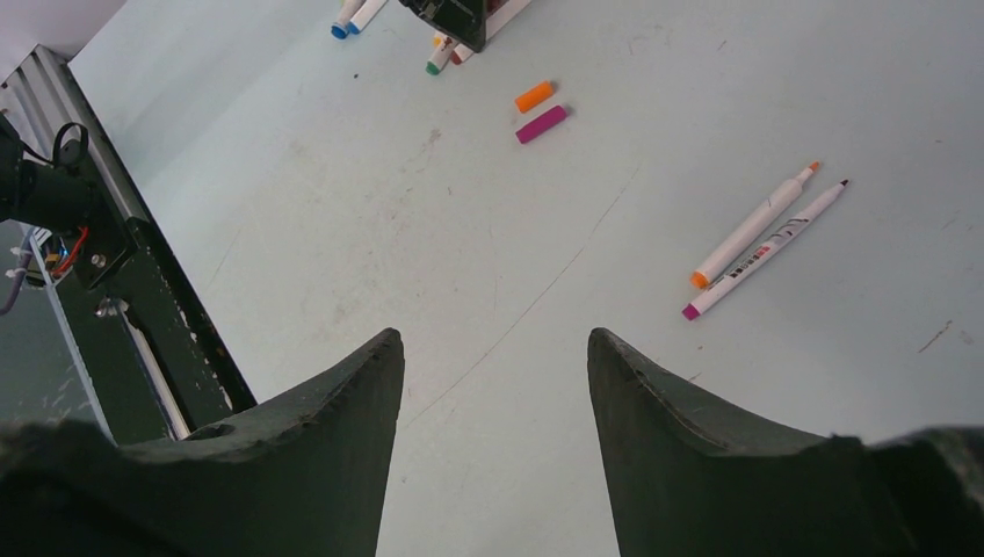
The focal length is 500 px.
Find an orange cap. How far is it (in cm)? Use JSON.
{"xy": [541, 92], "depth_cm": 39.9}
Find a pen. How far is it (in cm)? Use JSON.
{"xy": [797, 223], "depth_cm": 31.7}
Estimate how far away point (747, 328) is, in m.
0.32
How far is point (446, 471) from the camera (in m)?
0.36
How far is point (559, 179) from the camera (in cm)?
38.4
